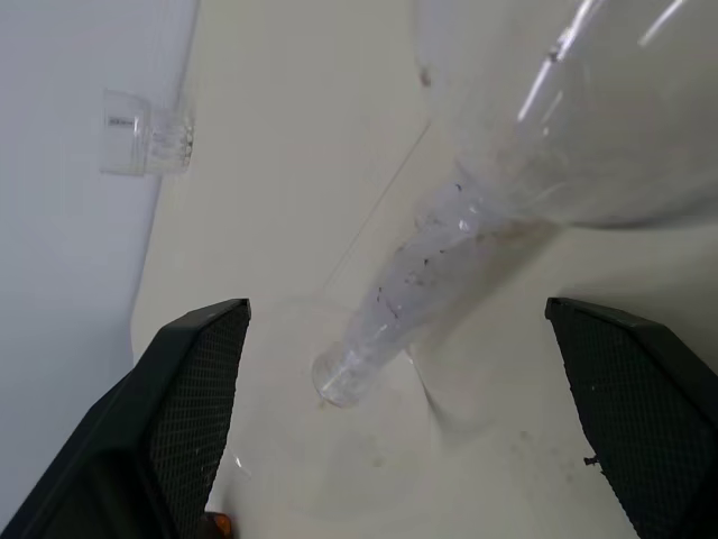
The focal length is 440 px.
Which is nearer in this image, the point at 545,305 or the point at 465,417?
the point at 545,305

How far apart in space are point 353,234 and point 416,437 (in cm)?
9.0

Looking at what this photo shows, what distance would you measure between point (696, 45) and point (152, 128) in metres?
0.44

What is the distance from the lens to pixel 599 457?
8.1cm

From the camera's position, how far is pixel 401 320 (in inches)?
5.61

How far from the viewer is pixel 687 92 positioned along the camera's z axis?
0.09 m

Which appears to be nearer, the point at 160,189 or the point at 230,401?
the point at 230,401

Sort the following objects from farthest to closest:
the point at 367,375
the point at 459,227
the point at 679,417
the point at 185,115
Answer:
the point at 185,115, the point at 367,375, the point at 459,227, the point at 679,417

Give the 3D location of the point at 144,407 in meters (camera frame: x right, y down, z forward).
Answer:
(-0.027, 0.018, 0.058)

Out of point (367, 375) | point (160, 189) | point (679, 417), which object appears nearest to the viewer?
point (679, 417)

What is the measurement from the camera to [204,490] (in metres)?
0.07

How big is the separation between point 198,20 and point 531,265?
1.601 ft

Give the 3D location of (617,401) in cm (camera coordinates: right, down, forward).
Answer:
(4.6, 2.3, 7.6)

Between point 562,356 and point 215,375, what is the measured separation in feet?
0.23

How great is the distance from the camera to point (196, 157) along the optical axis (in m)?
0.44

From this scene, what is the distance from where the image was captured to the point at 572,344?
90mm

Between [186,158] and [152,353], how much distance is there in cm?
44.5

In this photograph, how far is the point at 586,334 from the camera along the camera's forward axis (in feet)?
0.28

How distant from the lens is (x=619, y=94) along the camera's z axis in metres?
0.10

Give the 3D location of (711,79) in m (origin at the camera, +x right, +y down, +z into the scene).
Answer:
(0.075, -0.040, 0.091)

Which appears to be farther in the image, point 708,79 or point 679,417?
point 708,79

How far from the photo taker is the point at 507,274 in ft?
0.37

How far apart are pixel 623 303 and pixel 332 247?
0.14 meters
